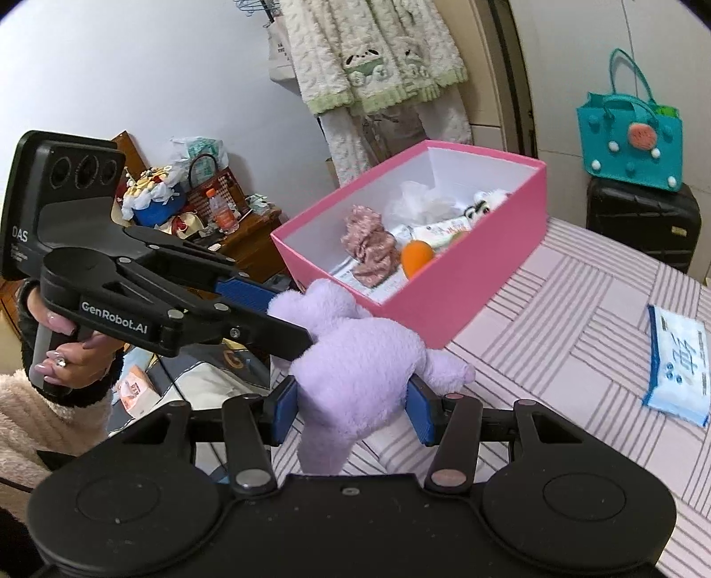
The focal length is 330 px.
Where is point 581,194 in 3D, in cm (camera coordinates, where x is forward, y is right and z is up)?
(84.9, 76.7, 37.6)

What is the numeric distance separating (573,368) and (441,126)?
3.661 ft

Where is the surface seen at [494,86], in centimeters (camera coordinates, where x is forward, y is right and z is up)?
(89.8, 51.6, 78.9)

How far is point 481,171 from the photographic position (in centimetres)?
40.6

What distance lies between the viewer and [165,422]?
80 mm

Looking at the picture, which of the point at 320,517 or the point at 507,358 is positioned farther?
the point at 507,358

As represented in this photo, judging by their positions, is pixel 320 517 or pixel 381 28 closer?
pixel 320 517

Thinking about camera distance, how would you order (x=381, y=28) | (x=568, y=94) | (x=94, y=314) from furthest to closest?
(x=381, y=28) > (x=568, y=94) > (x=94, y=314)

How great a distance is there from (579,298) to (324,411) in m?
0.322

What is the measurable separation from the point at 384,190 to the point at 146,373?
33.44 inches

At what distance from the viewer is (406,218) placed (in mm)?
454

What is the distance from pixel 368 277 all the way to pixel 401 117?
1142 millimetres

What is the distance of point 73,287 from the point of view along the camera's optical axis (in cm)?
10.2

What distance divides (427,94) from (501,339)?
3.097ft

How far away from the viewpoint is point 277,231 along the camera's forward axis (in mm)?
386

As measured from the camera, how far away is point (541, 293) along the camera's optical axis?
329 millimetres

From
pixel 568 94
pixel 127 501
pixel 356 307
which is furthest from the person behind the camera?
pixel 568 94

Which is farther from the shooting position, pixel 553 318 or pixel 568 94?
pixel 568 94

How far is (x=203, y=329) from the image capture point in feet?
0.451

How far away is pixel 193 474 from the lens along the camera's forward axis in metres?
0.053

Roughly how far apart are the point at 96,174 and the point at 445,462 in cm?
23.0

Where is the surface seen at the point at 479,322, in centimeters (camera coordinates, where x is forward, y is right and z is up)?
(33.4, 13.9, -1.5)

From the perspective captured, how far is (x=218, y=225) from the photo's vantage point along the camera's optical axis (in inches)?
42.80
